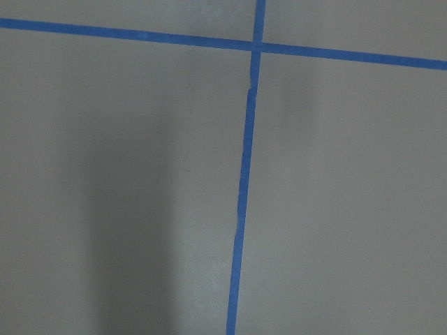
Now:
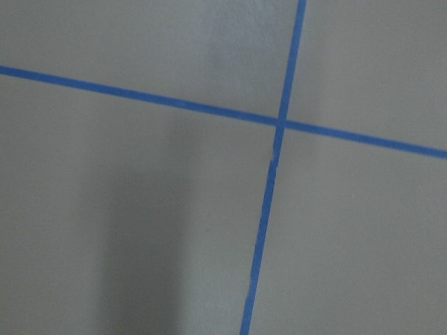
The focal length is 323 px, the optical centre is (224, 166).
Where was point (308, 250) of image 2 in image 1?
[296, 181]
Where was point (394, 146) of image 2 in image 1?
[382, 60]
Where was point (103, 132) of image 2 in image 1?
[63, 75]
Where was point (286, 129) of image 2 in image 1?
[262, 53]
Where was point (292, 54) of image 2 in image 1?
out of view
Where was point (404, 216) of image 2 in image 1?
[397, 136]
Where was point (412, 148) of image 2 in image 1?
[402, 61]
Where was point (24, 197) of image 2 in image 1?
out of view
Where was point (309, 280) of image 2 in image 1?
[299, 212]
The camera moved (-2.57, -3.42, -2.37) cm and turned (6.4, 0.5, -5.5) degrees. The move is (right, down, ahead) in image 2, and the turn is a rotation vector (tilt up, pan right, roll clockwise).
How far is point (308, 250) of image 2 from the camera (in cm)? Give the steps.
Match in image 1: (296, 181)
Lens distortion: small
With the camera's turn undone = (296, 181) rotated by (-6.4, -0.5, 5.5) degrees = (290, 224)
Parallax in y = 224 - 250 = -26 px
Pixels from centre = 224 - 166 = 58 px
Depth = (focal length * move down - pixels from centre * move ahead) / parallax = (323 * (-3.42) - 58 * (-2.37)) / (-26) = (-1104.66 - (-137.46)) / (-26) = -967.2 / (-26) = 37.2 cm
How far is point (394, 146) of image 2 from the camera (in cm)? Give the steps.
Match in image 1: (382, 60)
Lens distortion: small
With the camera's turn undone = (382, 60) rotated by (-6.4, -0.5, 5.5) degrees = (382, 114)
Parallax in y = 114 - 146 = -32 px
Pixels from centre = 114 - 166 = -52 px
Depth = (focal length * move down - pixels from centre * move ahead) / parallax = (323 * (-3.42) - (-52) * (-2.37)) / (-32) = (-1104.66 - 123.24) / (-32) = -1227.9 / (-32) = 38.4 cm
